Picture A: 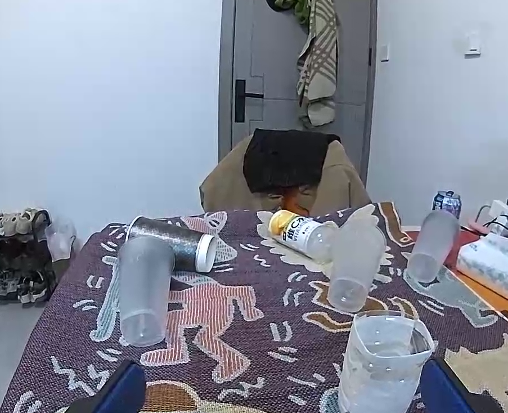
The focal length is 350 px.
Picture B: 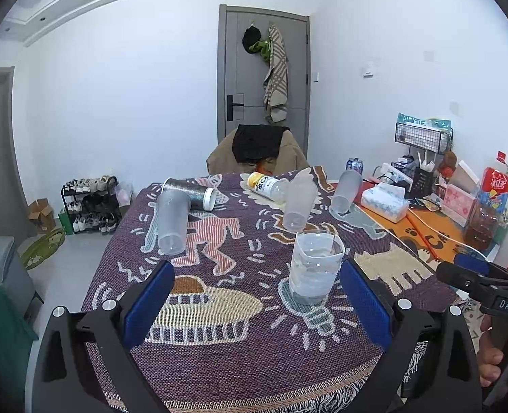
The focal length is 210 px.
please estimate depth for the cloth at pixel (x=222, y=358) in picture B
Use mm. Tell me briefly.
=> Its depth is about 208 millimeters.
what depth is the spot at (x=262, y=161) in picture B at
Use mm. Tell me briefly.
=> Depth: 1193 millimeters.
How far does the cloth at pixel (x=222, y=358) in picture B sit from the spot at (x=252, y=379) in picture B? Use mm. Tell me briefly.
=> roughly 47 millimeters
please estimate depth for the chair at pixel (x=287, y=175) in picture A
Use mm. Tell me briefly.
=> That's 1198 millimeters.
